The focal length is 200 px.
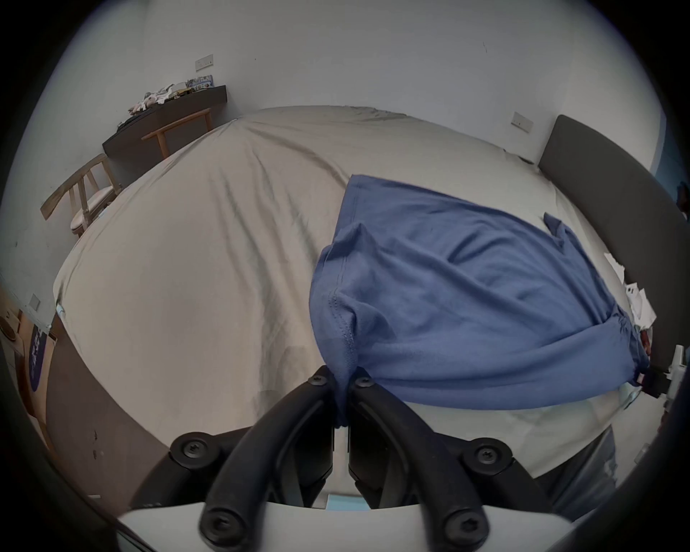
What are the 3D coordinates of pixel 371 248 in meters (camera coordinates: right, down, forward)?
(0.028, -0.031, 0.217)

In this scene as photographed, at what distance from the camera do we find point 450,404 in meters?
0.135

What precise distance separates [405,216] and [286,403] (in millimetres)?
255

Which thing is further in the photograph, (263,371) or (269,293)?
(269,293)

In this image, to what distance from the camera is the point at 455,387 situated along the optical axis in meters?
0.139

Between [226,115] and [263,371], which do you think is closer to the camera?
[263,371]

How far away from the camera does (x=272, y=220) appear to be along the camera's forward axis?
254 millimetres

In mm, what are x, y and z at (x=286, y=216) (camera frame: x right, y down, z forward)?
(-79, -82, 261)

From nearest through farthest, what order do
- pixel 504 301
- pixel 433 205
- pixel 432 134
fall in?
pixel 504 301
pixel 433 205
pixel 432 134

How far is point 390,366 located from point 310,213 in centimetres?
21.3

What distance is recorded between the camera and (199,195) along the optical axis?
0.297m

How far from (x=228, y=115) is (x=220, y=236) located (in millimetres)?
1544

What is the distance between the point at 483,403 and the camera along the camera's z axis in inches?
5.15

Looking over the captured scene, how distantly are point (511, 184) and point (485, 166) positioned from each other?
0.366 feet

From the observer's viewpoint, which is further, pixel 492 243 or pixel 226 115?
pixel 226 115

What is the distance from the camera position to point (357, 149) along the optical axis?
0.443 metres

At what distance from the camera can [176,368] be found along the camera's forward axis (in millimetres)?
133

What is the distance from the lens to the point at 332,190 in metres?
0.306

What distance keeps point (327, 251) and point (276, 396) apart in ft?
0.477

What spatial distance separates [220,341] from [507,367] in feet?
0.861

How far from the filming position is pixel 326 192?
0.990 feet

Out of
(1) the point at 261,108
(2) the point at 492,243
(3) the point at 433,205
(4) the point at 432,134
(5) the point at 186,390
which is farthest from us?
(1) the point at 261,108

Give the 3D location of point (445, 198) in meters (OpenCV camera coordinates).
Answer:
(0.167, -0.131, 0.299)
